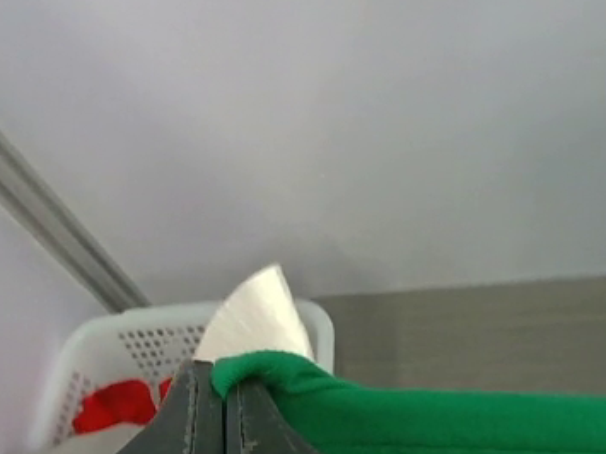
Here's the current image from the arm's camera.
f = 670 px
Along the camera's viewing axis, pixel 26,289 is 56.8cm out.
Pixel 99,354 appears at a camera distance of 61.6cm.
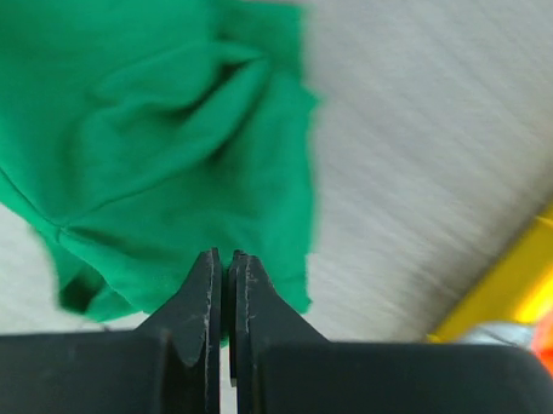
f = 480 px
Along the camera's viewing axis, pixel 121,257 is 28.5cm out.
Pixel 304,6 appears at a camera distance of 29.4cm.
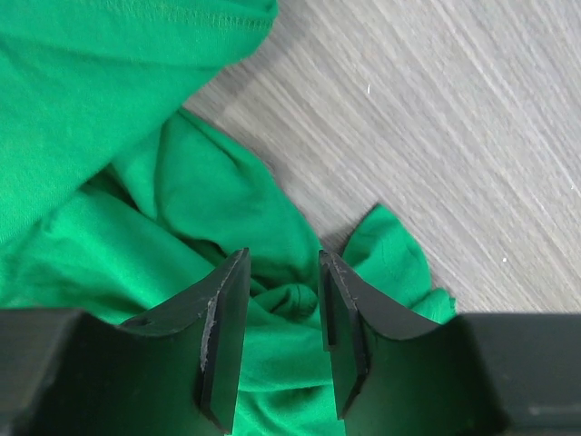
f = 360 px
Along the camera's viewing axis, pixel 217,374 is 8.6cm out.
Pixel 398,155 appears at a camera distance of 20.5cm.
